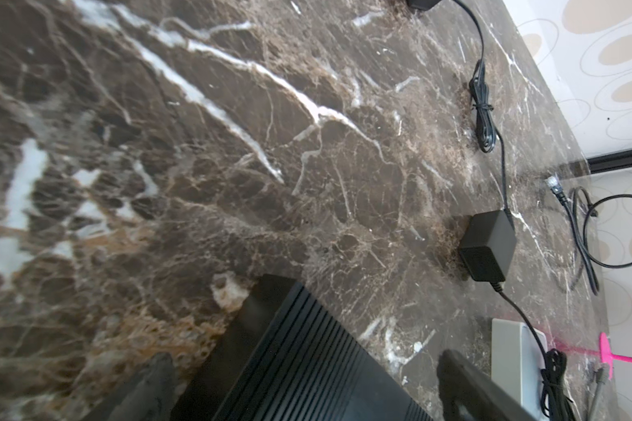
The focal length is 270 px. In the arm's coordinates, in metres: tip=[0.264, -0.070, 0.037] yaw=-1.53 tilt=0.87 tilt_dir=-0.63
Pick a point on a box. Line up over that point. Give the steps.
Box: pixel (299, 390)
Spot straight below the gripper: (293, 365)
Gap right in the image ≈ 0.003 m
Gap up in the image ≈ -0.008 m
Image right, in the arm's axes = (cos(yaw), sin(yaw)) = (cos(-1.53), sin(-1.53)) = (0.041, -0.999)
Image up, in the arm's axes = (-sin(yaw), cos(yaw)) = (0.999, 0.041)
Move = gap right × image right + gap up × image up = 0.003 × (0.041, -0.999) + (-0.008) × (0.999, 0.041) = (-0.008, -0.003) m
Goal = tip + move = (0.264, -0.070) + (-0.008, -0.003) = (0.256, -0.073) m
Distance to move = √((-0.008)² + (-0.003)²) = 0.009 m
Already lined up (within 0.02 m)? 0.009 < 0.02, so yes
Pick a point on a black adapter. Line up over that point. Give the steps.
Black adapter: pixel (487, 245)
Spot straight below the gripper: (293, 365)
Gap right in the image ≈ 0.183 m
Gap up in the image ≈ 0.047 m
Image right, in the arm's axes = (cos(yaw), sin(yaw)) = (cos(-1.53), sin(-1.53)) = (0.041, -0.999)
Image up, in the arm's axes = (-sin(yaw), cos(yaw)) = (0.999, 0.041)
Move = gap right × image right + gap up × image up = 0.183 × (0.041, -0.999) + 0.047 × (0.999, 0.041) = (0.054, -0.181) m
Goal = tip + move = (0.264, -0.070) + (0.054, -0.181) = (0.318, -0.251) m
Distance to move = √(0.054² + (-0.181)²) = 0.189 m
Already lined up (within 0.02 m)? 0.189 ≥ 0.02, so no
